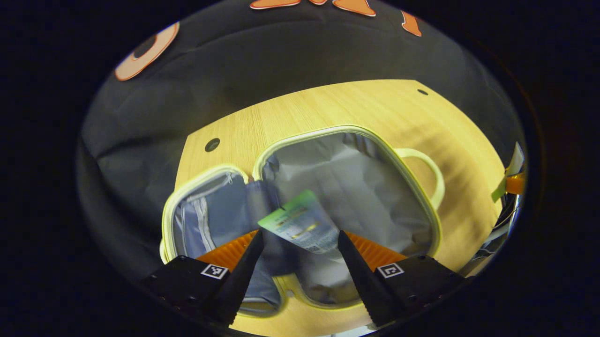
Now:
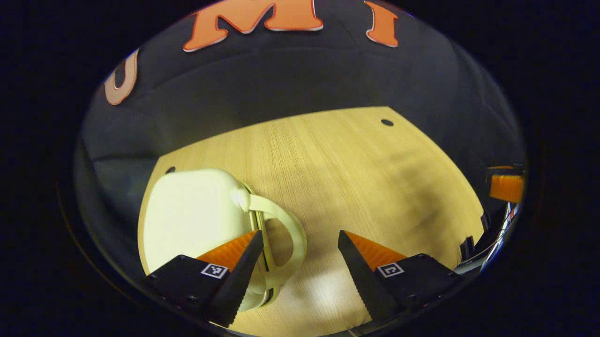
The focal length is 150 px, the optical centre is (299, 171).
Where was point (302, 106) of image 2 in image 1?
[359, 72]
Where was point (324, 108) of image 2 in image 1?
[375, 76]
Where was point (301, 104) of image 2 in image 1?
[359, 70]
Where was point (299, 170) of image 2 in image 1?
[383, 123]
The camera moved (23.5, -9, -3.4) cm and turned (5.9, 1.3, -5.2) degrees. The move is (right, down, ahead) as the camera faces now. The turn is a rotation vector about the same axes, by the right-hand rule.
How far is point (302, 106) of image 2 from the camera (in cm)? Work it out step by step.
Same point in image 1: (359, 72)
Lens distortion: too large to triangulate
Depth: about 48.1 cm
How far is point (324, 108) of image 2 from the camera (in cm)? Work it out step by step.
Same point in image 1: (375, 76)
Lens distortion: too large to triangulate
Depth: about 50.6 cm
